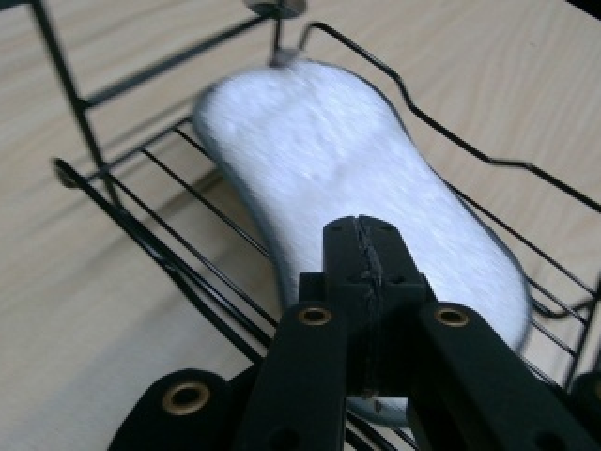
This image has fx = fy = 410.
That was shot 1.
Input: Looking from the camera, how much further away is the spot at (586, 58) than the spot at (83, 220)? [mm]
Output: 152 mm
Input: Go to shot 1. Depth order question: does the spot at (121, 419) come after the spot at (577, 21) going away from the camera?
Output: no
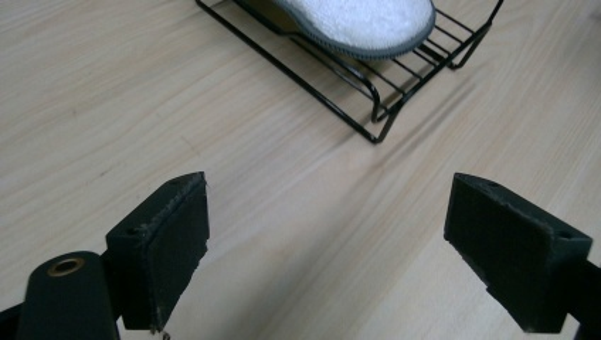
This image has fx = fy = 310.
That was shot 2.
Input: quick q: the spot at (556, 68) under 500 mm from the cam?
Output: yes
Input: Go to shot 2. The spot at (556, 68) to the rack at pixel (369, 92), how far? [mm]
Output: 174 mm
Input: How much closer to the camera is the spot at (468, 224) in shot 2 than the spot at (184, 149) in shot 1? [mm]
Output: 135 mm
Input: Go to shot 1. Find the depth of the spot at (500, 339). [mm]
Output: 64 mm
